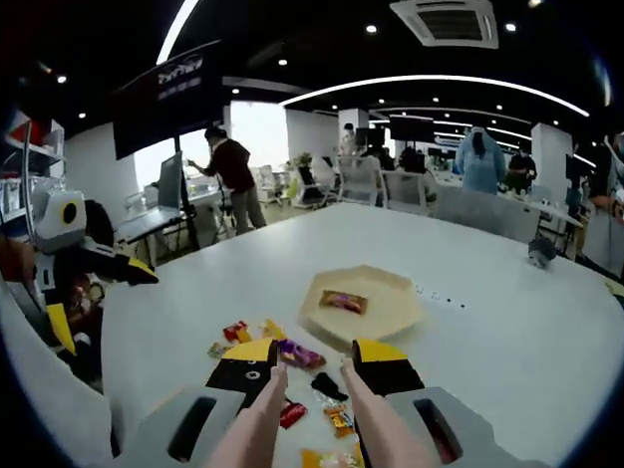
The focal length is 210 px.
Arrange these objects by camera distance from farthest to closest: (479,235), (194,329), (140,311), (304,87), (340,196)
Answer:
(304,87) > (340,196) > (479,235) > (140,311) > (194,329)

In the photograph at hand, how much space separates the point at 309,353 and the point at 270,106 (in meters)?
5.843

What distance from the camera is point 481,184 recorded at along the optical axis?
141.0 centimetres

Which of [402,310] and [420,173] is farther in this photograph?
[420,173]

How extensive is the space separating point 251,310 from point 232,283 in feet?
0.379

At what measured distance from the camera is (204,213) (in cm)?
215.9

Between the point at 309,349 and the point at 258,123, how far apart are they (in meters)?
5.486

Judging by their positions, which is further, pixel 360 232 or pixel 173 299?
pixel 360 232

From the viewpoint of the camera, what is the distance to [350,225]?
0.796 m

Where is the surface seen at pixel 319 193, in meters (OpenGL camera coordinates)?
(0.091, 0.498, -2.575)

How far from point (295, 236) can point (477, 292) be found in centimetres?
56.9

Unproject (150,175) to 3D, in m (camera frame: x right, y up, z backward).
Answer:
(-3.133, 1.166, -3.093)

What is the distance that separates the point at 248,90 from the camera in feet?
12.958

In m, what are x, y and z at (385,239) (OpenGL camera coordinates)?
(0.235, -0.017, -0.652)

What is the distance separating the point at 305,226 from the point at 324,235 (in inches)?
4.84

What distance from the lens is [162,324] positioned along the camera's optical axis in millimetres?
312

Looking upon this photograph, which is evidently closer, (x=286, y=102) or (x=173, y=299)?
(x=173, y=299)

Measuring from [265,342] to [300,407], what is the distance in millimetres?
169

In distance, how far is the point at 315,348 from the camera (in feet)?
0.927

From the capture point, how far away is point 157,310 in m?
0.348

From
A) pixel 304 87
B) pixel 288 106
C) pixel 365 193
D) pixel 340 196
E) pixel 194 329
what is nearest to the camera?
pixel 194 329

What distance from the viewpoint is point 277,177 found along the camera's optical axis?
14.702 ft

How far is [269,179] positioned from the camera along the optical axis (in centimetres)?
434.1
